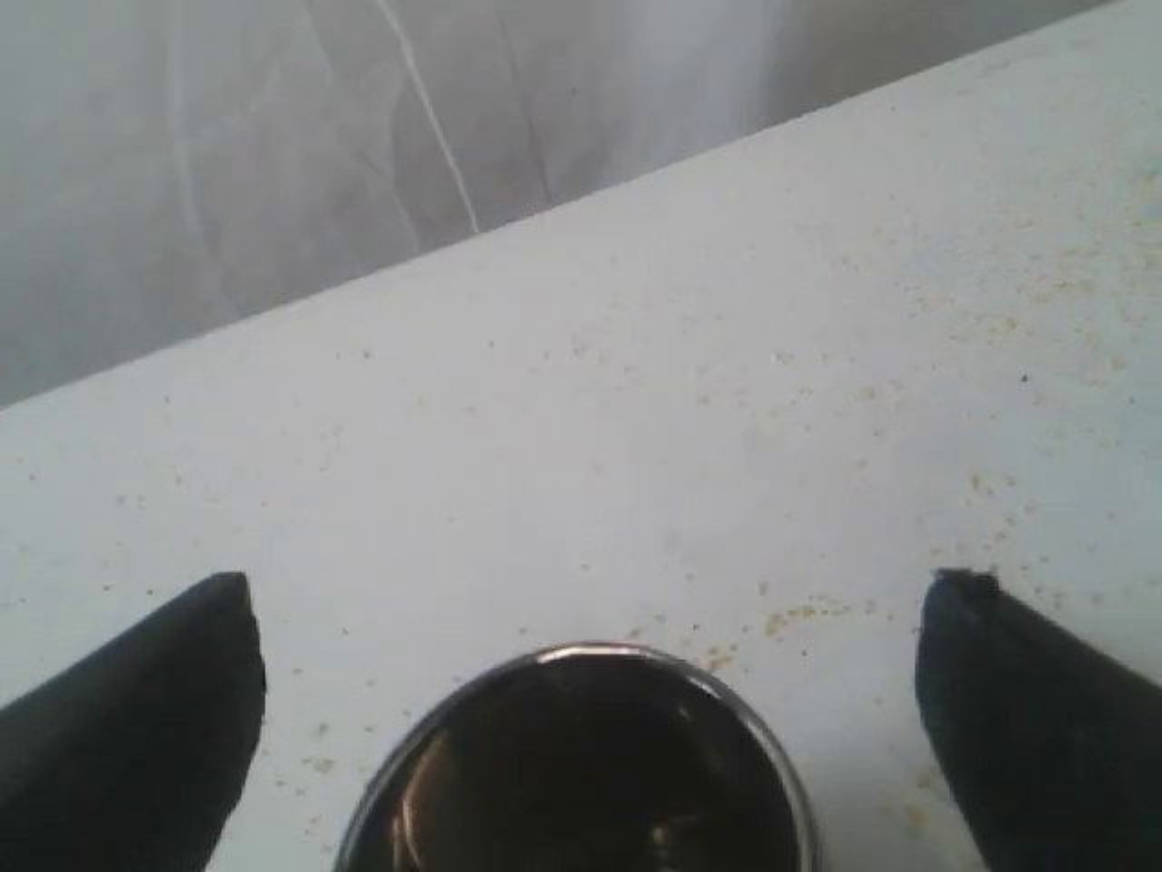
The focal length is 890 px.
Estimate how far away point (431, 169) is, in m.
0.510
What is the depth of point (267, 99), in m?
0.470
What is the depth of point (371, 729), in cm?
23.6
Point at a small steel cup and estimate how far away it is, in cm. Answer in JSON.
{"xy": [583, 758], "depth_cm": 16.0}
